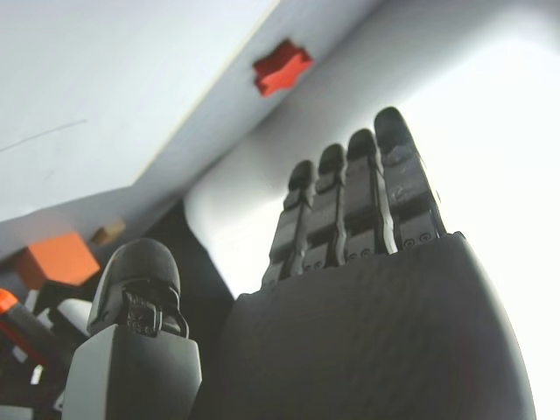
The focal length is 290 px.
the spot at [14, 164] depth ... 18 centimetres
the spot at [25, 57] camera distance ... 12 centimetres
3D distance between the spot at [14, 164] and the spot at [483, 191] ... 40 centimetres
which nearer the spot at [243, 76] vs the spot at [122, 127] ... the spot at [122, 127]
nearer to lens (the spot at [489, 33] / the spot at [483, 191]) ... the spot at [489, 33]
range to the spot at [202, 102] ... 26 centimetres
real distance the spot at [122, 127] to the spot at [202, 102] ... 7 centimetres
